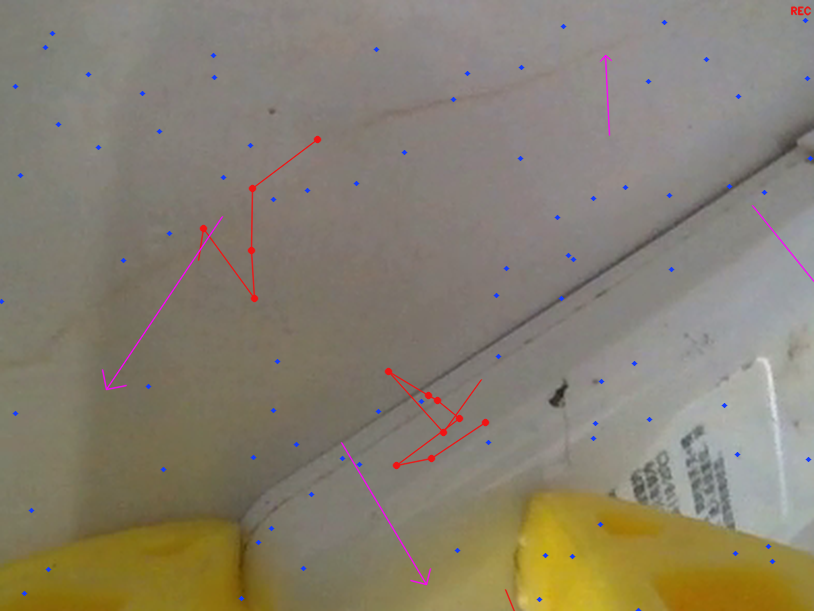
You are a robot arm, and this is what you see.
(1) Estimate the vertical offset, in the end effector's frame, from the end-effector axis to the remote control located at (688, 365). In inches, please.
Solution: Up by 0.6 in
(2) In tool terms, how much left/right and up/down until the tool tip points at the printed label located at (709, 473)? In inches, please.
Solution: Right by 1.5 in and up by 0.1 in
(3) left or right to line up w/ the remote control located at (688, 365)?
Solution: Right
